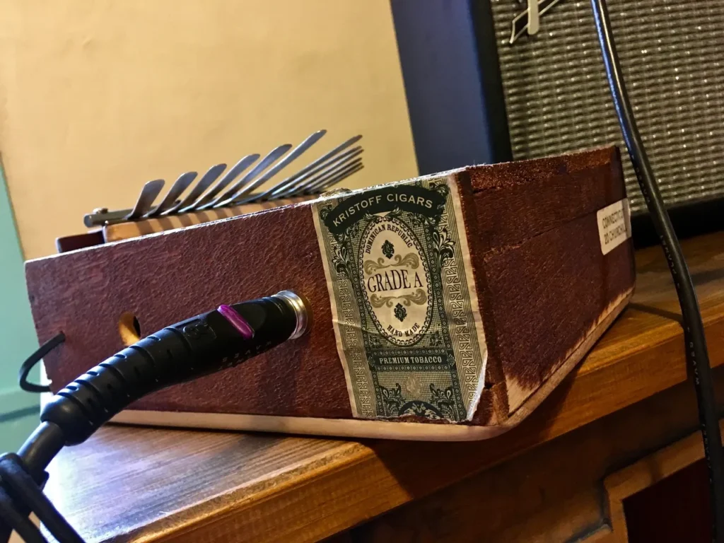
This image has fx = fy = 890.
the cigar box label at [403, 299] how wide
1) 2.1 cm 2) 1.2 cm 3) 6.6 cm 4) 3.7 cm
4
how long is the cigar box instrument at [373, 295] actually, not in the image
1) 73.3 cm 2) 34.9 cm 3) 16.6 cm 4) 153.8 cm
3
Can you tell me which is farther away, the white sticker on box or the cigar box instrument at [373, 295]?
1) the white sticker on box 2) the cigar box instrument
1
